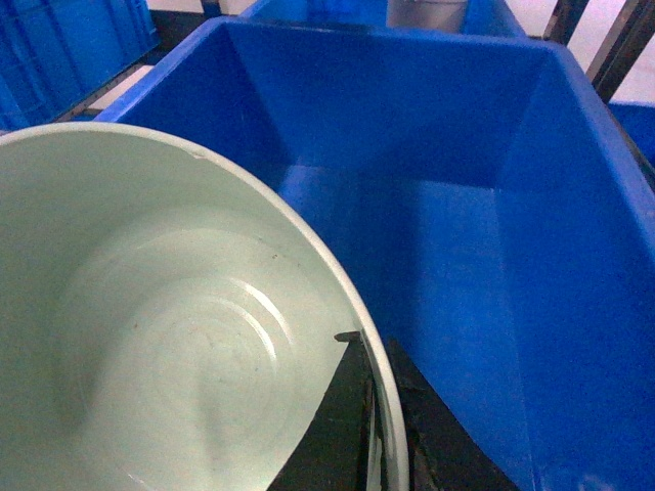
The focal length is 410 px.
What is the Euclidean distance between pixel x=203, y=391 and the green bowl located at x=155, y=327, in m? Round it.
The direct distance between pixel x=203, y=391 and the green bowl located at x=155, y=327 works out to 0.02 metres.
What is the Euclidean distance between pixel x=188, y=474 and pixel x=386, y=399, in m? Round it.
The direct distance between pixel x=188, y=474 and pixel x=386, y=399 works out to 0.07 metres.
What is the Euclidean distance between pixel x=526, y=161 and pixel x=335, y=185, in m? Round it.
The direct distance between pixel x=526, y=161 and pixel x=335, y=185 works out to 0.21 metres.
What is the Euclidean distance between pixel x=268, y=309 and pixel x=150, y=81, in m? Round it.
The direct distance between pixel x=268, y=309 and pixel x=150, y=81 works out to 0.28 metres.
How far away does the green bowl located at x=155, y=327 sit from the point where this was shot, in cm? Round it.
The green bowl located at x=155, y=327 appears at a camera distance of 12 centimetres.
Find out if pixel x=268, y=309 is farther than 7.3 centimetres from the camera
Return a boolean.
true
